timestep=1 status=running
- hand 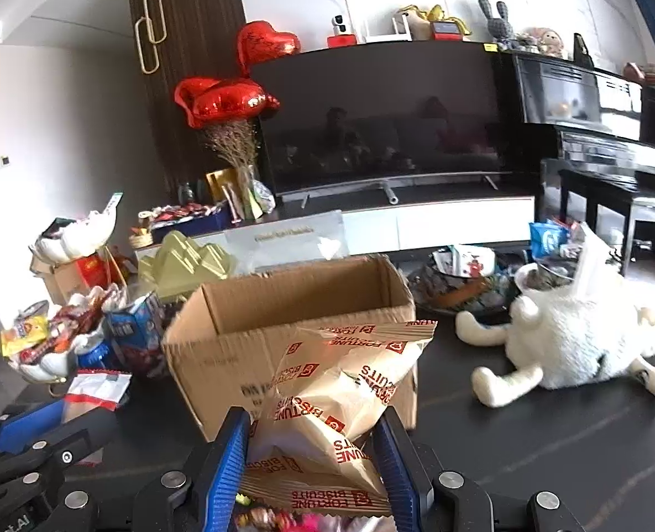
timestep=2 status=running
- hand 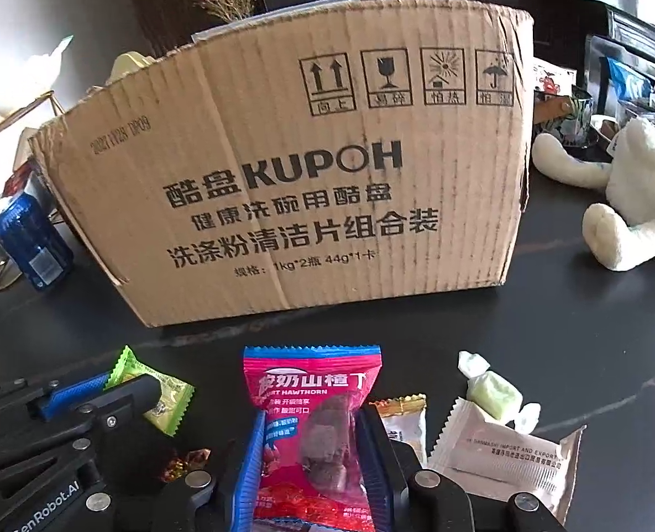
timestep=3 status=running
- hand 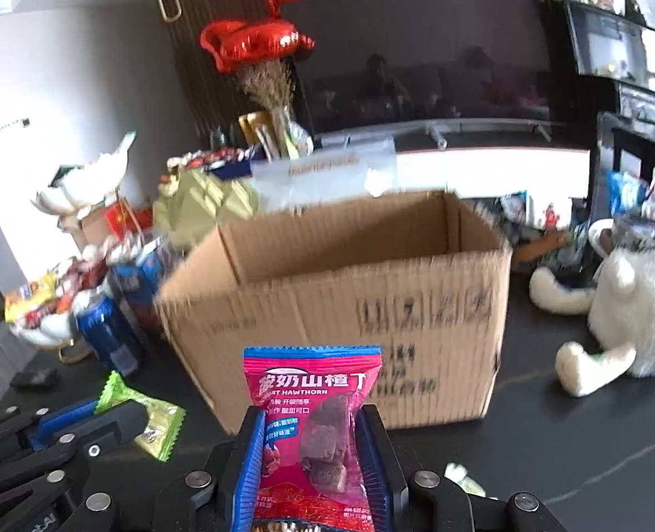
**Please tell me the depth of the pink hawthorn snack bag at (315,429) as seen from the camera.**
about 10.5 cm

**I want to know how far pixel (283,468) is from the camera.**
about 9.7 cm

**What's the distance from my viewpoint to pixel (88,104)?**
about 199.4 cm

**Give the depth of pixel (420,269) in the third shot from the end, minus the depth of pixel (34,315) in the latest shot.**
22.2 cm

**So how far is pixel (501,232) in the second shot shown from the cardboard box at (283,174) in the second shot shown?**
about 10.6 cm

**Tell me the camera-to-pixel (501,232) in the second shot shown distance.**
about 15.3 cm

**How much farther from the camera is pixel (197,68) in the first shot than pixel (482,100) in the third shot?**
20.6 cm

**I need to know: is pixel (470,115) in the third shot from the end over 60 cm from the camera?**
yep

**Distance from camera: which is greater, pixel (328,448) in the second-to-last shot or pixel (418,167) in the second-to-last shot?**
pixel (418,167) in the second-to-last shot

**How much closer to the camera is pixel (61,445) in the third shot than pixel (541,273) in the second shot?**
10.4 cm

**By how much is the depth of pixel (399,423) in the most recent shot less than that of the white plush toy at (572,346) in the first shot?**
5.9 cm

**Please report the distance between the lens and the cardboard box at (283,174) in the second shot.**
about 13.5 cm

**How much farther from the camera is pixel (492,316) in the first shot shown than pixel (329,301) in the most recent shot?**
29.0 cm

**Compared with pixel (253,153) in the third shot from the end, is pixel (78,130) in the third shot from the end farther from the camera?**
yep

